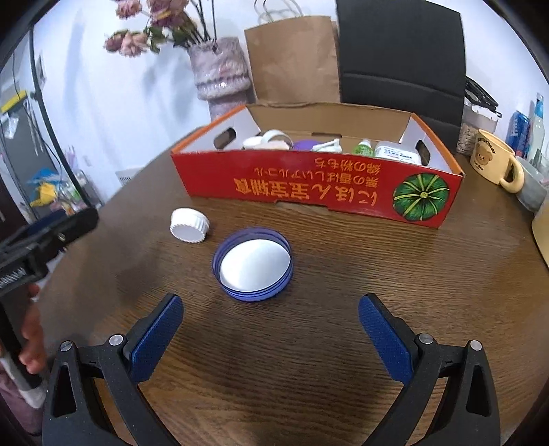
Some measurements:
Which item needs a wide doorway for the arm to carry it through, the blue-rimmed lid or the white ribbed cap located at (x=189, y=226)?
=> The blue-rimmed lid
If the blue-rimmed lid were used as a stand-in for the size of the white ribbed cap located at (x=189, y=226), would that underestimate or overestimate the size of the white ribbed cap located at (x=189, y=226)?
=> Overestimate
